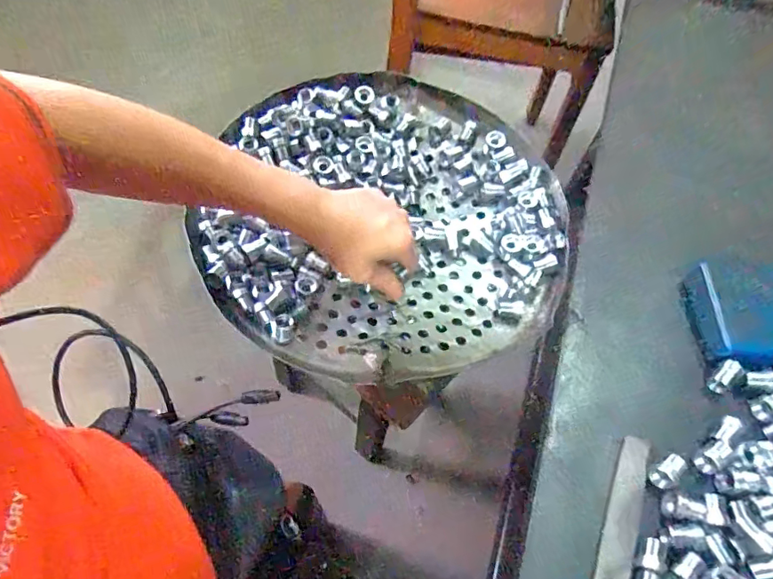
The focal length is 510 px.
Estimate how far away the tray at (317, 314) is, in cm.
53.7
